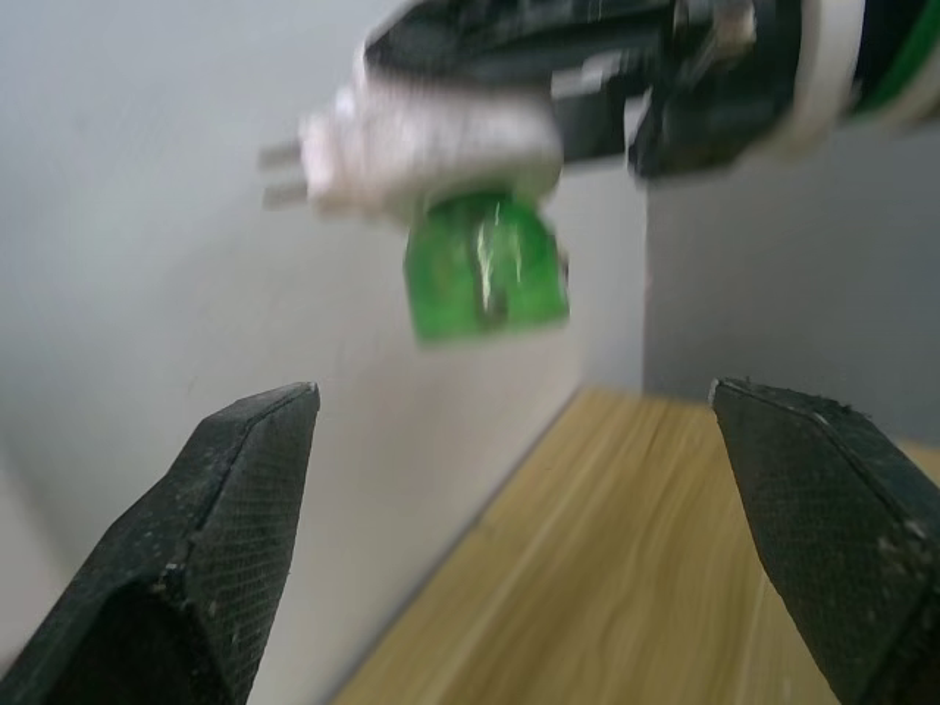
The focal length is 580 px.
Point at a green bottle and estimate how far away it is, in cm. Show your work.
Position in the image: (485, 268)
Edges: (473, 194), (495, 332)
Span in pixels = sqrt((495 - 473)^2 + (332 - 194)^2) = 140 px
Actual span ≈ 3.0 cm
Depth = focal length * actual span / span in pixels = 580 * 3.0 / 140 = 12.4 cm
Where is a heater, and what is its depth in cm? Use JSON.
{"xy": [425, 147], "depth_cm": 11.5}
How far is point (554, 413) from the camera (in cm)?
56.2
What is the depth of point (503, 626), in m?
0.367
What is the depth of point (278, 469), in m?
0.081
